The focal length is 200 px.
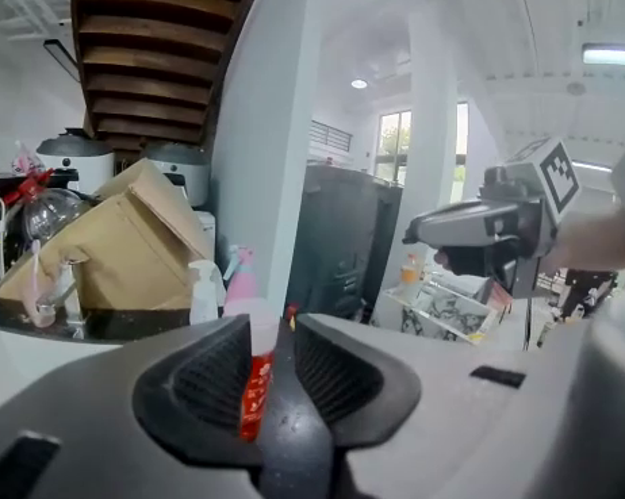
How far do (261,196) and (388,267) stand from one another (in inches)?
37.90

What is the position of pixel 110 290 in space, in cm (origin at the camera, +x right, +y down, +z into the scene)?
(-46.7, 11.8, 34.2)

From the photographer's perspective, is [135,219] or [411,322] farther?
[411,322]

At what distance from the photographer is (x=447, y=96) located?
0.931m

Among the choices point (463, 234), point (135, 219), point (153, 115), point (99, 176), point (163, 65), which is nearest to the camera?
point (463, 234)

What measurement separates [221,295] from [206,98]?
6.115 feet

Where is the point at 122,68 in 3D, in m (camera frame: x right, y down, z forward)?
(-1.512, -1.469, 0.802)

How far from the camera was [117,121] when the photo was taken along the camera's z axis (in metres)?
1.265

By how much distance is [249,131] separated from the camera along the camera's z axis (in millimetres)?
1046

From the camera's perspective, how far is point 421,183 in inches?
45.85

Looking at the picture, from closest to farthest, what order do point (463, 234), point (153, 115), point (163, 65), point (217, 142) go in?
point (463, 234)
point (163, 65)
point (153, 115)
point (217, 142)

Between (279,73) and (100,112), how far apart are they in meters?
1.988

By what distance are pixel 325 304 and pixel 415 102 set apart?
139.0cm

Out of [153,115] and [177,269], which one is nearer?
[177,269]

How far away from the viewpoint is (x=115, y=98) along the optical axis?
1.049 metres

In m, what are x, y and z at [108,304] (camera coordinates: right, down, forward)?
(-0.490, 0.162, 0.353)

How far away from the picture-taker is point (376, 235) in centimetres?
134.9

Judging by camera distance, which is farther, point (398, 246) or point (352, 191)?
point (398, 246)

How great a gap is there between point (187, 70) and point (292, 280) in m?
1.858

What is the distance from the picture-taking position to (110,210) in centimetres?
27.0

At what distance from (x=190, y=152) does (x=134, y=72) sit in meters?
1.052

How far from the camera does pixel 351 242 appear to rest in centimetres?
114.8

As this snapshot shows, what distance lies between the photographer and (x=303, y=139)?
731mm
